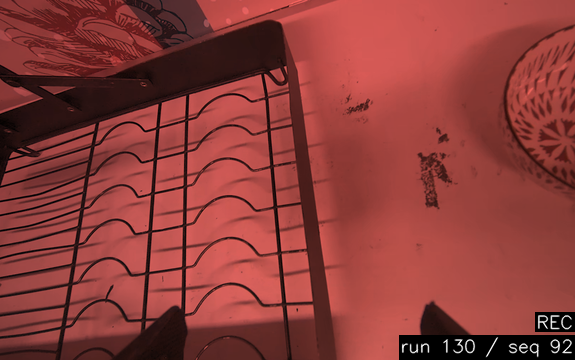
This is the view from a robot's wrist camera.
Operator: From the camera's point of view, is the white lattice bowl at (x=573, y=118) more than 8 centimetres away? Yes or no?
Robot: yes
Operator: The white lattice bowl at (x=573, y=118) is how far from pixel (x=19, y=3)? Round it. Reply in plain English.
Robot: The 3D distance between pixel (x=19, y=3) and the white lattice bowl at (x=573, y=118) comes to 60 centimetres.
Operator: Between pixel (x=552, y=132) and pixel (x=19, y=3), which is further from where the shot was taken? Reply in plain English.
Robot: Between pixel (x=552, y=132) and pixel (x=19, y=3), the one that lies farther from the camera is pixel (x=19, y=3).
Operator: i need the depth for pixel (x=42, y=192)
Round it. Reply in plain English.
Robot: Judging by eye, pixel (x=42, y=192) is 32 centimetres from the camera.
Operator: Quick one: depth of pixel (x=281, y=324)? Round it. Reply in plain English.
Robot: From the viewpoint of this photo, pixel (x=281, y=324) is 20 centimetres away.
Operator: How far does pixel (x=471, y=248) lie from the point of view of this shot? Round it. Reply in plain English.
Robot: Pixel (x=471, y=248) sits 18 centimetres from the camera.
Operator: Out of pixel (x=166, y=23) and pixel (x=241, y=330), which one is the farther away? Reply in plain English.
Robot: Between pixel (x=166, y=23) and pixel (x=241, y=330), the one lying at greater depth is pixel (x=166, y=23).
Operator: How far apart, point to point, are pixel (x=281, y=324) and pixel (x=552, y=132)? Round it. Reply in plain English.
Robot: The actual distance between pixel (x=281, y=324) and pixel (x=552, y=132) is close to 25 centimetres.
